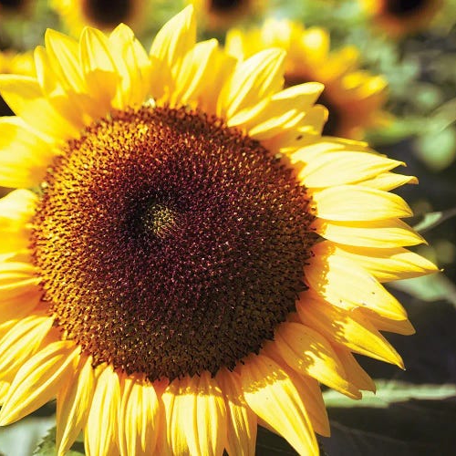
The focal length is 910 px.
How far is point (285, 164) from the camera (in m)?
0.39
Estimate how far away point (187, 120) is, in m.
0.40
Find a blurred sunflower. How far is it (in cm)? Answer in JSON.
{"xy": [325, 68], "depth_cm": 63.0}
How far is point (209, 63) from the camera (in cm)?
39.2
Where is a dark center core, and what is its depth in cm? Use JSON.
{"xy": [171, 243], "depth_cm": 38.2}
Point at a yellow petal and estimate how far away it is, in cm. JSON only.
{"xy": [383, 261], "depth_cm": 35.6}
